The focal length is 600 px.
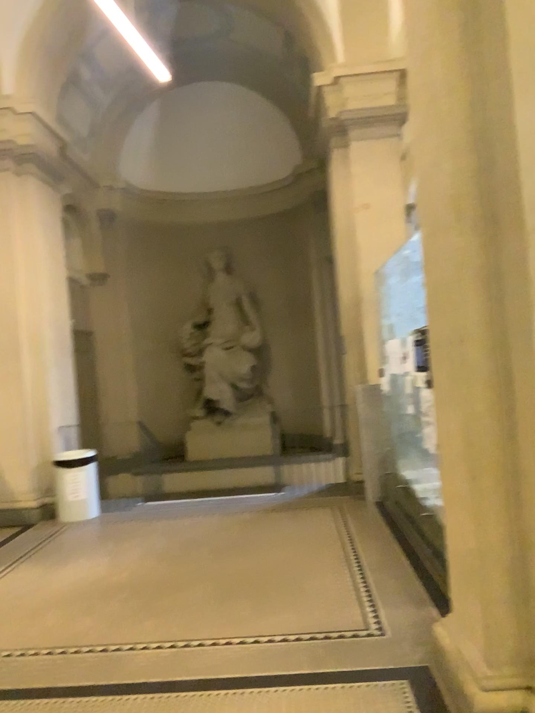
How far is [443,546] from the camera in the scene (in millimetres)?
2576

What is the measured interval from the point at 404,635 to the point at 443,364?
5.72 ft

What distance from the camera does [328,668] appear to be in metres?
3.01

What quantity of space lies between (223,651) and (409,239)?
241 cm

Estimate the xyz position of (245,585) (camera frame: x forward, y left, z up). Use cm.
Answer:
(419, 15, -166)

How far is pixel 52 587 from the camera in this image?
4.40 meters

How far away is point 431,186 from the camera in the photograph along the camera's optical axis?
2482 millimetres

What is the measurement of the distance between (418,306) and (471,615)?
4.52ft

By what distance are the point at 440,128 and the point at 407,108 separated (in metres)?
0.29

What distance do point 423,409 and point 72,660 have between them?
8.39 feet

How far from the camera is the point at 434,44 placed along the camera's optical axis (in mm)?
2441

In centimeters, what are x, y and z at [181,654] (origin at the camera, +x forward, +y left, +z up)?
(328, 47, -169)

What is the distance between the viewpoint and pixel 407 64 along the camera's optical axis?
258 centimetres

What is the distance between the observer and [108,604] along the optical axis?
4016 millimetres

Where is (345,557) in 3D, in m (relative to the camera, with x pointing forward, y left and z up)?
(4.59, -0.61, -1.61)

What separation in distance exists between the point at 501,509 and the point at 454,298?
86cm

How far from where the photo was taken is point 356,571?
4.28 meters

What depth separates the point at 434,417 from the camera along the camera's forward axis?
2494 millimetres
